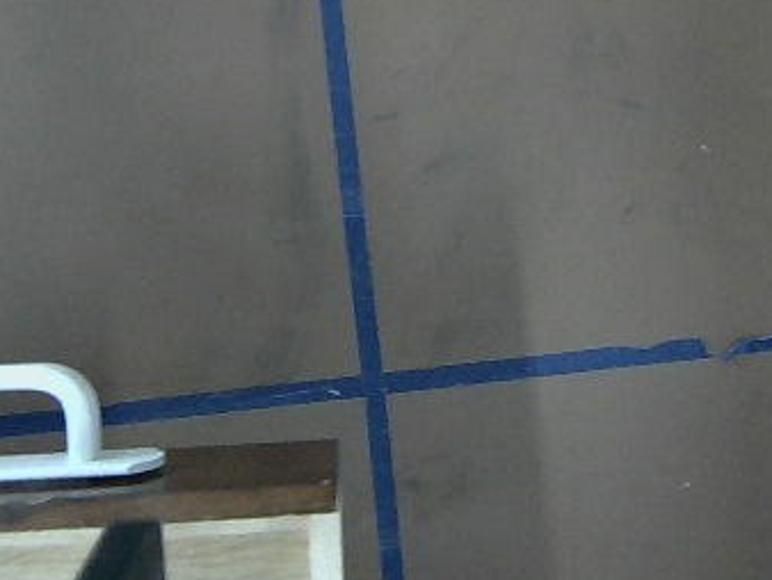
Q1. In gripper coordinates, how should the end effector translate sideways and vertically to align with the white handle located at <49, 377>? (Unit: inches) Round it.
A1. The gripper should go 5 in left and 1 in down.

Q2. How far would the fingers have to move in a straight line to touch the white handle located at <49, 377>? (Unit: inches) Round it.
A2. The gap is 8 in.

